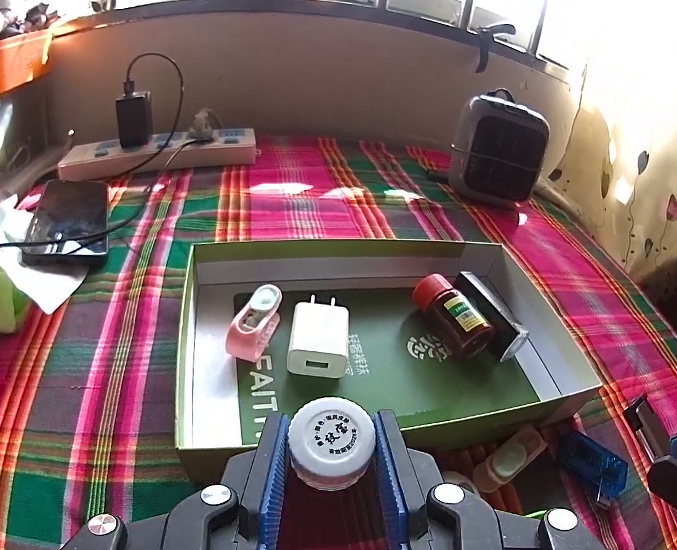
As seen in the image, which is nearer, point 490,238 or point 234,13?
point 490,238

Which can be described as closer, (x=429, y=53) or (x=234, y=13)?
(x=234, y=13)

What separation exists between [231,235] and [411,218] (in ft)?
0.593

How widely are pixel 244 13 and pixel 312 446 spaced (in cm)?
58.0

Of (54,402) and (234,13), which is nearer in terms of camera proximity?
(54,402)

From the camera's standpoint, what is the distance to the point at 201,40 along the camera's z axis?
0.466 meters

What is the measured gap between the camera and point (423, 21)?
0.488 meters

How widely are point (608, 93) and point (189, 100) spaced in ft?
2.322

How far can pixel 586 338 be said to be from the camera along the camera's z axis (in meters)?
0.274

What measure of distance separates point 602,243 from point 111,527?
727mm

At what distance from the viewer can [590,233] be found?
0.514 m

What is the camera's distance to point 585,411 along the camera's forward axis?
0.696 feet

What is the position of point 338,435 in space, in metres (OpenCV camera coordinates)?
(0.000, 0.048, 0.106)

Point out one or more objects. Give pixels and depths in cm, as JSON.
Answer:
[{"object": "black case", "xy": [492, 315], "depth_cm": 23.9}, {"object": "white-capped bottle", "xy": [332, 449], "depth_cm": 10.3}, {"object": "red-capped bottle", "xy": [452, 322], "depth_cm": 22.6}, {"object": "white charger", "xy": [319, 338], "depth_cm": 20.3}, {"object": "green tray", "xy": [568, 398], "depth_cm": 18.1}, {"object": "pink clip", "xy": [255, 326], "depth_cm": 20.9}]

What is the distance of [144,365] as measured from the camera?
19.6 cm

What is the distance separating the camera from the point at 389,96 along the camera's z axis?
55.5 cm

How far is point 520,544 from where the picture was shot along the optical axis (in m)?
0.057

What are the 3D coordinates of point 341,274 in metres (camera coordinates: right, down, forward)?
(0.002, 0.000, 0.274)
